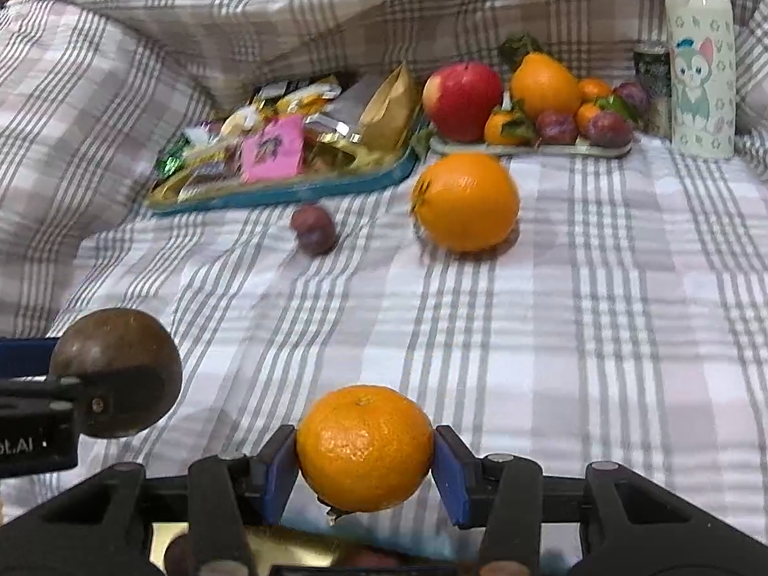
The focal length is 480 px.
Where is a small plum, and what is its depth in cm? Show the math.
Location: (314, 229)
Opposite edges: (304, 205), (324, 254)
Span in pixels = sqrt((324 - 304)^2 + (254 - 205)^2) = 53 px
Physical span ≈ 4.2 cm
Depth = focal length * physical span / span in pixels = 480 * 4.2 / 53 = 38.0 cm
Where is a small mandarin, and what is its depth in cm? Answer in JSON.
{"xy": [366, 448], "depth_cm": 12.6}
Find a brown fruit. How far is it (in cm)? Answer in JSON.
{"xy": [118, 371], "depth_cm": 18.0}
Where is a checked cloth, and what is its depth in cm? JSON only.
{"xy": [613, 316], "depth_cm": 25.8}
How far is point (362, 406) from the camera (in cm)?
13.5
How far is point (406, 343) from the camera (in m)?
0.29
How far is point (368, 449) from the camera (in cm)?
12.6
